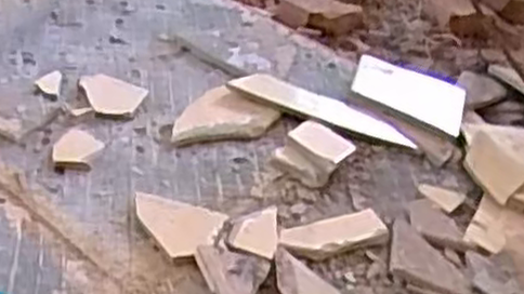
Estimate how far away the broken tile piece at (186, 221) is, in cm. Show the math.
Endpoints: (135, 194), (228, 218)
True span: about 9.2 cm
Span in pixels = sqrt((228 - 135)^2 + (218 - 194)^2) = 96 px
Focal length: about 800 px
Depth = focal length * true span / span in pixels = 800 * 9.2 / 96 = 76.7 cm
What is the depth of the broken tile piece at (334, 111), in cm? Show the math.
Endpoints: (233, 79), (417, 147)
True span: about 22.8 cm
Span in pixels = sqrt((417 - 233)^2 + (147 - 79)^2) = 196 px
Depth = focal length * true span / span in pixels = 800 * 22.8 / 196 = 93.1 cm
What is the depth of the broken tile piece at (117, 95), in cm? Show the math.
Endpoints: (78, 81), (142, 102)
True span: about 7.9 cm
Span in pixels = sqrt((142 - 78)^2 + (102 - 81)^2) = 67 px
Depth = focal length * true span / span in pixels = 800 * 7.9 / 67 = 94.3 cm
